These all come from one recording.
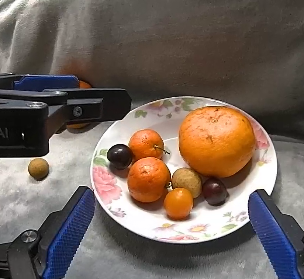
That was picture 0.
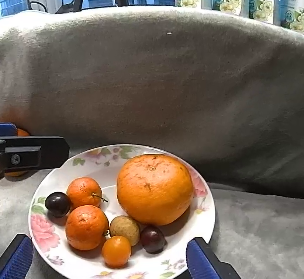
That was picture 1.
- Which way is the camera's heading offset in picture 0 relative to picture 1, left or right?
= left
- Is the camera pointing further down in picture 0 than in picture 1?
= yes
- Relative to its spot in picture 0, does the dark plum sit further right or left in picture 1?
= left
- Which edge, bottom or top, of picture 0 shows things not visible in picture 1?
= bottom
